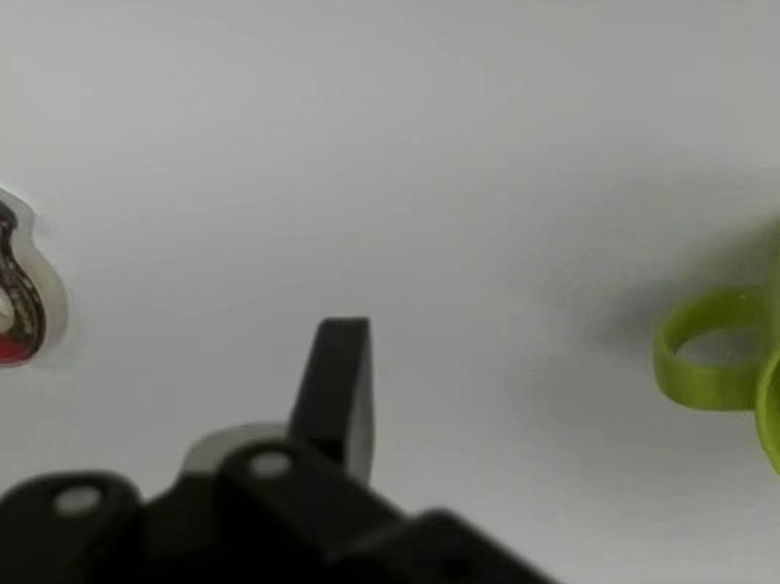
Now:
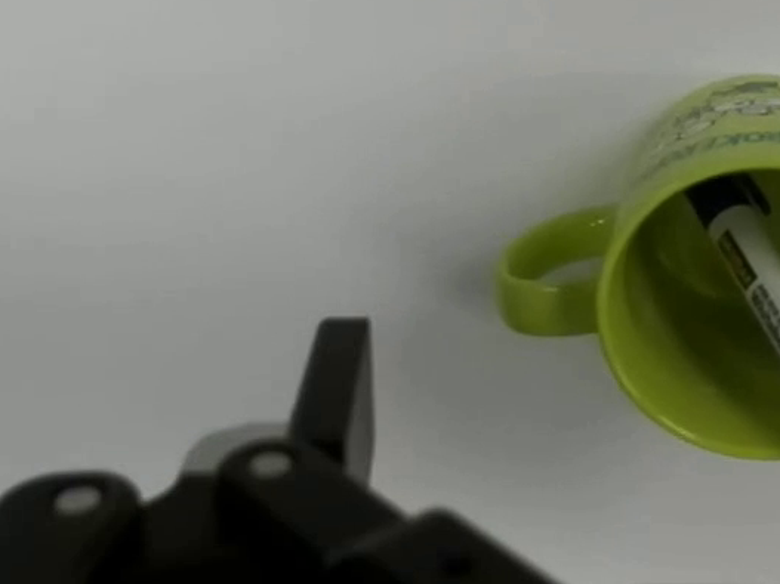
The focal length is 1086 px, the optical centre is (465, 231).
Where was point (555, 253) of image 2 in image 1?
[702, 323]
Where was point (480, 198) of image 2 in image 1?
[628, 265]
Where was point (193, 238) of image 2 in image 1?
[362, 279]
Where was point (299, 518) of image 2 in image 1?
on the gripper
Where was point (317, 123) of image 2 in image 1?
[486, 190]
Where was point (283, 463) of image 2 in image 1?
on the gripper
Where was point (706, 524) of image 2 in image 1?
out of view
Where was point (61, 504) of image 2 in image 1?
on the gripper
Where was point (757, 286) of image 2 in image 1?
out of view
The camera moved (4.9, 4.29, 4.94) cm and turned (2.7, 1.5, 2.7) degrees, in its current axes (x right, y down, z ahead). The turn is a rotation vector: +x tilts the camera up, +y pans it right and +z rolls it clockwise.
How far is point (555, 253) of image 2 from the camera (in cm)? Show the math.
Same point in image 1: (702, 323)
Lens distortion: small
Without the rotation = (702, 323) rotated by (-2.7, -1.5, -2.7) degrees = (679, 364)
Shift in x = 679 - 555 = 124 px
Pixels from centre = 679 - 465 = 214 px
Depth = (focal length × move right - pixels from centre × move ahead) / shift = (1086 × 4.9 - 214 × 4.94) / 124 = (5321.4 - 1057.16) / 124 = 4264.24 / 124 = 34.4 cm
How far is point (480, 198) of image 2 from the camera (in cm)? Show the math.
Same point in image 1: (628, 265)
Lens distortion: small
Without the rotation = (628, 265) rotated by (-2.7, -1.5, -2.7) degrees = (602, 309)
Shift in x = 602 - 480 = 122 px
Pixels from centre = 602 - 465 = 137 px
Depth = (focal length × move right - pixels from centre × move ahead) / shift = (1086 × 4.9 - 137 × 4.94) / 122 = (5321.4 - 676.78) / 122 = 4644.62 / 122 = 38.1 cm
